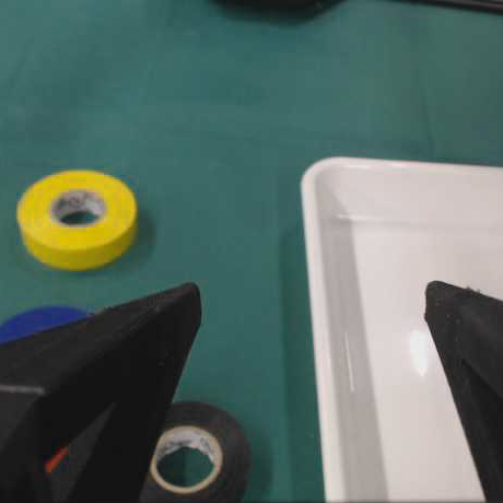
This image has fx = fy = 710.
What's the minimum gripper opening that fits around the yellow roll?
roughly 7.1 cm
